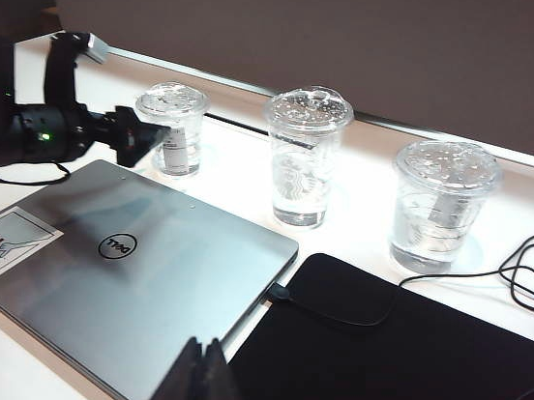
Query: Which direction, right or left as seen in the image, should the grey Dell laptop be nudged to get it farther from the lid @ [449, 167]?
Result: left
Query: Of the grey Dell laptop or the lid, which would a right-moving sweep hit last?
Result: the lid
